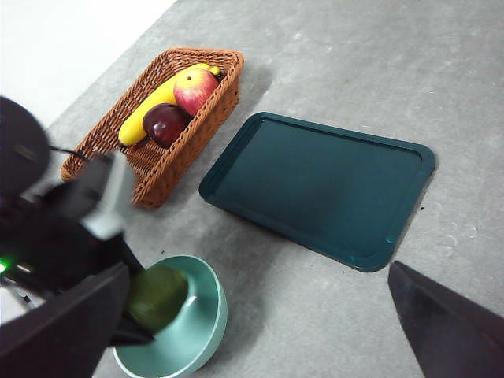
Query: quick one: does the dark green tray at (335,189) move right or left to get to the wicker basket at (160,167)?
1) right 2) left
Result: 2
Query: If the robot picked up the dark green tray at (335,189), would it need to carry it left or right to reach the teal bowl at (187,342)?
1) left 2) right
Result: 1
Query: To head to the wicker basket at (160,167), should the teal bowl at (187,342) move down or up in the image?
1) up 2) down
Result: 1
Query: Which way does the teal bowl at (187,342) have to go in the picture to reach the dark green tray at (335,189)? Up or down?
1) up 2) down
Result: 1
